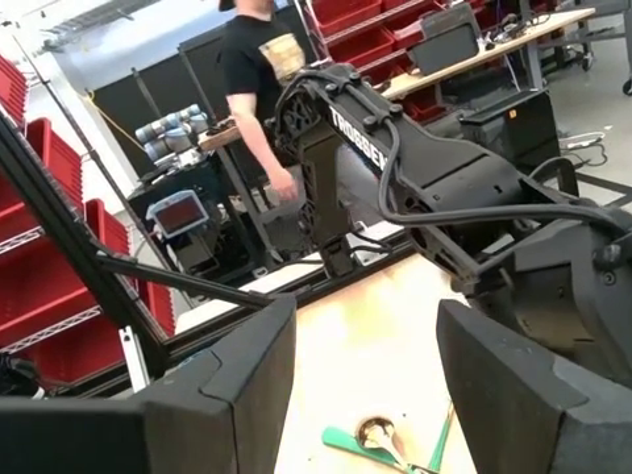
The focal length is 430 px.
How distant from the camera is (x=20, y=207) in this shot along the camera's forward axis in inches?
56.05

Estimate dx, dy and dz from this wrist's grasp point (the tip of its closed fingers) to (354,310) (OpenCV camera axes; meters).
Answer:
(0.049, 0.098, 0.572)

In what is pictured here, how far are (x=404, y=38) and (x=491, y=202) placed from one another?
3.60 metres

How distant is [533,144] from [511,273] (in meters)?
2.59

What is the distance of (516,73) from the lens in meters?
3.02

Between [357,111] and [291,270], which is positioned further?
[291,270]

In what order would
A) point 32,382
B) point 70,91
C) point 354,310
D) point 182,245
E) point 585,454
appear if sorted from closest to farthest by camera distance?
point 585,454
point 354,310
point 32,382
point 182,245
point 70,91

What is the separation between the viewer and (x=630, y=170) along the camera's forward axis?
221.1 cm

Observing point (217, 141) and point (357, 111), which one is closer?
point (357, 111)

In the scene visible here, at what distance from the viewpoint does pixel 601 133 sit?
2732mm

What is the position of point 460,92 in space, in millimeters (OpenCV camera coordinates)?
(1112, -1110, 3245)

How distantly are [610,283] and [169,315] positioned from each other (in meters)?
1.93

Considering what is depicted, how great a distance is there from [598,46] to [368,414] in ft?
15.74

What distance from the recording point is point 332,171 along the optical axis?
55.1 cm

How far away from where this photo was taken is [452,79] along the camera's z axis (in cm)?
323.7

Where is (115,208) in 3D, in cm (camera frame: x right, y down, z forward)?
(-92.4, -13.0, 198.2)

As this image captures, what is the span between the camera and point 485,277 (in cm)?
22.8

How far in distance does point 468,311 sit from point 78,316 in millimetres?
1776

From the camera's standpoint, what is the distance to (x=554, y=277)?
0.20 meters

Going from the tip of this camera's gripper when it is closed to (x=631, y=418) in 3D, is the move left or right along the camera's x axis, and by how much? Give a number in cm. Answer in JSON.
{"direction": "right", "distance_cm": 2.5}

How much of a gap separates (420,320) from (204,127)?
112.70 inches

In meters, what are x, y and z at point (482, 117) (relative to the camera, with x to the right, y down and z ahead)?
(0.945, -0.675, 2.383)

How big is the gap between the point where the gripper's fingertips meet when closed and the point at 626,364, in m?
0.14

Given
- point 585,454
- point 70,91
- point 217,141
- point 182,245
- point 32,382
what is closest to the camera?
point 585,454

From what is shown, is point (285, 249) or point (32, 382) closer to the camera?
point (32, 382)

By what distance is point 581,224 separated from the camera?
7.48 inches

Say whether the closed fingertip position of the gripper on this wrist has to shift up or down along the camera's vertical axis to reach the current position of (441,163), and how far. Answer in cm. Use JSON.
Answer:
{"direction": "up", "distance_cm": 6.7}
